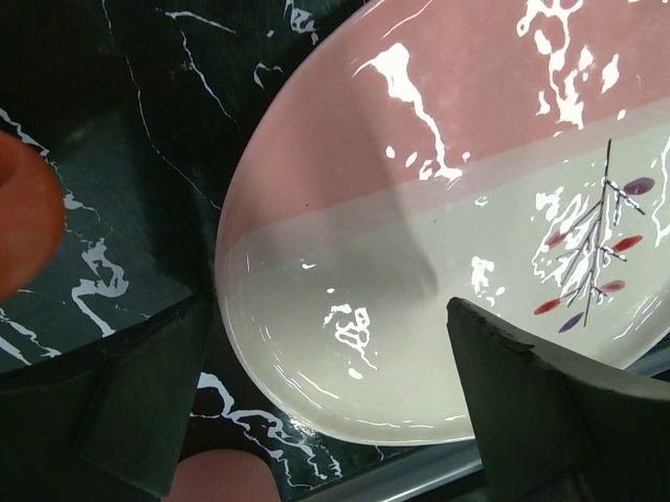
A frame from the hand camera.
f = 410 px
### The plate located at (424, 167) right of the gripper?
Yes

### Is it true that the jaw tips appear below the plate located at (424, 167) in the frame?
Yes

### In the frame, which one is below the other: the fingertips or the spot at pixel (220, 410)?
The spot at pixel (220, 410)

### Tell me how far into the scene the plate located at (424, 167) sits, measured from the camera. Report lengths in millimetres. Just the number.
133

